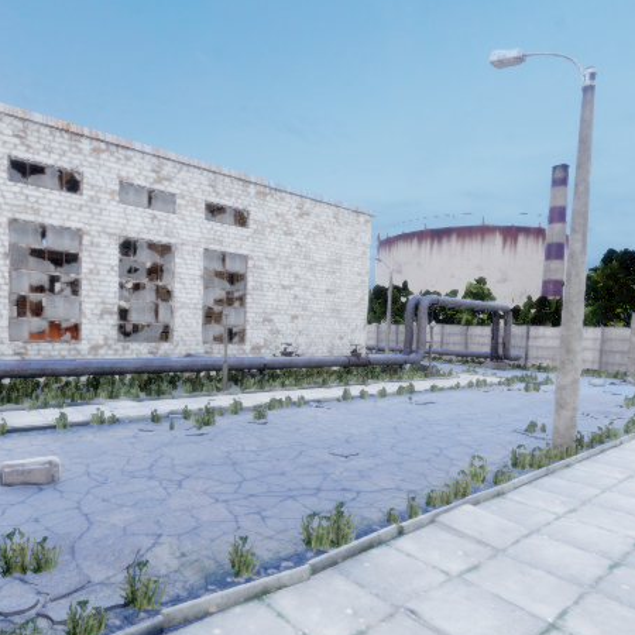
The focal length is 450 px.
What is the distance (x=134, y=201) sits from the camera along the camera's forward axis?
2953 centimetres

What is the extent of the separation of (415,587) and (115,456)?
6.64 m

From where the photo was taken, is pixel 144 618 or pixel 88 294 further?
pixel 88 294

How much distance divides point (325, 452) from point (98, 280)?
1571 cm

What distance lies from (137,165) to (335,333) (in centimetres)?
1583

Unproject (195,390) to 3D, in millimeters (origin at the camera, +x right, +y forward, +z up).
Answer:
(-5104, 18234, -3053)

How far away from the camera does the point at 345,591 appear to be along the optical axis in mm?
4511

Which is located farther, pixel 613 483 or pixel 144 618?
pixel 613 483

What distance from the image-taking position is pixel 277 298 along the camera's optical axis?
91.0ft

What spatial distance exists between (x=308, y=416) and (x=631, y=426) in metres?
9.46

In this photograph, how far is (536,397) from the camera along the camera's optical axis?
69.7ft

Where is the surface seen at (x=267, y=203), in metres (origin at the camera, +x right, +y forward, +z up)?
(-3.07, 27.29, 6.61)

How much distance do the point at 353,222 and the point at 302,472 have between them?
1014 inches

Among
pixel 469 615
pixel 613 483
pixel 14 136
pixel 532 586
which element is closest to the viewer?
pixel 469 615

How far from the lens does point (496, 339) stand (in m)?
39.2

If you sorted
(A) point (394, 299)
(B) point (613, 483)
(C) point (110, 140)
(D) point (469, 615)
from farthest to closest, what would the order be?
(A) point (394, 299) → (C) point (110, 140) → (B) point (613, 483) → (D) point (469, 615)

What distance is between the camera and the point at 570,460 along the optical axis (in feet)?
32.2

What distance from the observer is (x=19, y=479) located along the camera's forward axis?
6.87 metres

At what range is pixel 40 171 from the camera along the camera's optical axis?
2590 centimetres

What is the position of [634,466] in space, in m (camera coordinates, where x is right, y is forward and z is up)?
(6.88, 10.05, -3.29)

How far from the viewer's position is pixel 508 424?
14330mm

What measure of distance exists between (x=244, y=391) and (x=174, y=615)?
48.1ft

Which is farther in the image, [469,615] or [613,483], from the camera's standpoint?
[613,483]
